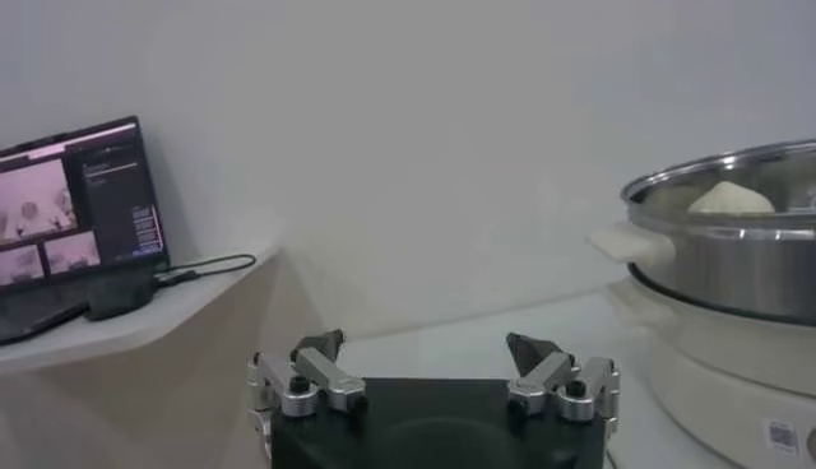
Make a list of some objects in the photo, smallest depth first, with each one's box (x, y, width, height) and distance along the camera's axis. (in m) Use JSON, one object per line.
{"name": "black cable", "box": [154, 254, 104, 35], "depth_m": 0.564}
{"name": "black laptop", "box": [0, 117, 168, 227], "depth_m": 0.690}

